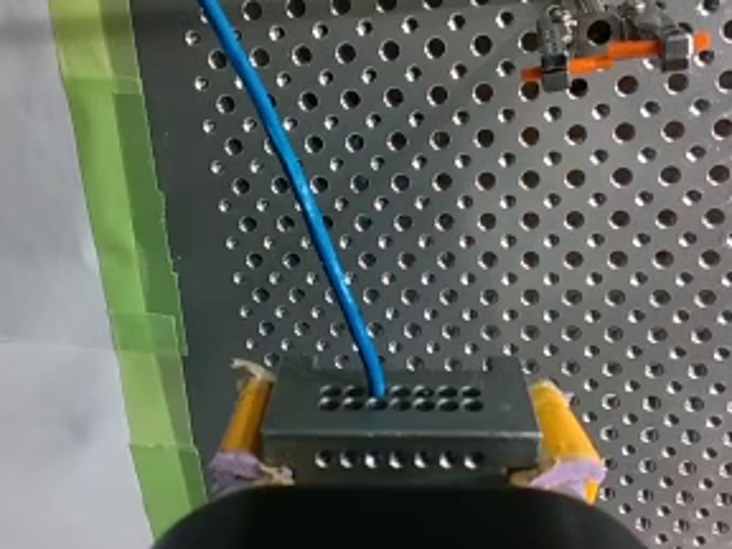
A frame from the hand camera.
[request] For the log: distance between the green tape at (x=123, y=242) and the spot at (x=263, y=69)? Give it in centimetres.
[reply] 12.4
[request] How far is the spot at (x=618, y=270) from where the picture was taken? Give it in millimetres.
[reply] 358
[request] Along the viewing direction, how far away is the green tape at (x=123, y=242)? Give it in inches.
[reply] 16.1
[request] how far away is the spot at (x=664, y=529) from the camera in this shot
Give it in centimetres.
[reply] 41.6
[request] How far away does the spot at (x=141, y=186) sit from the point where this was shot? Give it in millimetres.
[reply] 391
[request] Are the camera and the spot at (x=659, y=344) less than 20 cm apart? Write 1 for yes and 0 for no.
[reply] 0
